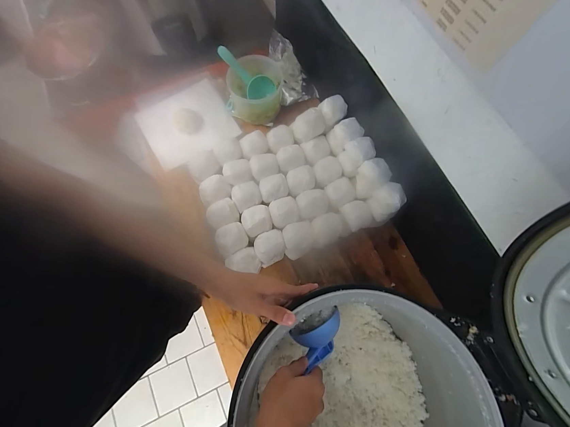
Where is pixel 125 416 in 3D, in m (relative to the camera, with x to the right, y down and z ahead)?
(-0.719, 0.912, 1.100)

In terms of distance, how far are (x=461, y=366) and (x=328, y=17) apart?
30.37 inches

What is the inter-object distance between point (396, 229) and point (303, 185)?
11.69 inches

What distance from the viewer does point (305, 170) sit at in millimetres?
685

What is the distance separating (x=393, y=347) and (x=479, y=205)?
323 millimetres

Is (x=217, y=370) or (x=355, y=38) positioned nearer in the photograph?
(x=355, y=38)

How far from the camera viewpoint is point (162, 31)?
0.713 meters

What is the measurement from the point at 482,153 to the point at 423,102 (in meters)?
0.149

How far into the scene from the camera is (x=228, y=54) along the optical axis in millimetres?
689

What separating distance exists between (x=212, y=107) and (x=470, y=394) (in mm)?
921

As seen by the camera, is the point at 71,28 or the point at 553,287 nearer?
the point at 553,287

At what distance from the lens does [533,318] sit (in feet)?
0.958

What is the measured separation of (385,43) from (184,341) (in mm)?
1439

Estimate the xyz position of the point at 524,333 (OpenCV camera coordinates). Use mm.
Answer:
(297, 149, 304)

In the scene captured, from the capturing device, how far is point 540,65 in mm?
315

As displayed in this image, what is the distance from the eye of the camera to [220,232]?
0.618 metres

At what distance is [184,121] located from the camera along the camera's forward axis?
0.802 meters

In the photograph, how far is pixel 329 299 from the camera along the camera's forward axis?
36.8cm

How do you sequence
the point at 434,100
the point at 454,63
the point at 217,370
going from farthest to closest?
the point at 217,370 → the point at 434,100 → the point at 454,63

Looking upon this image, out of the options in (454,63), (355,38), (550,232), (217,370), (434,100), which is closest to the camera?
(550,232)

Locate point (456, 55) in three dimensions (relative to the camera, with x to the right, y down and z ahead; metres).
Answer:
(0.260, -0.240, 0.372)

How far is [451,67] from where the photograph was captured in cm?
38.9

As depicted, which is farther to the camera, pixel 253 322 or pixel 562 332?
pixel 253 322
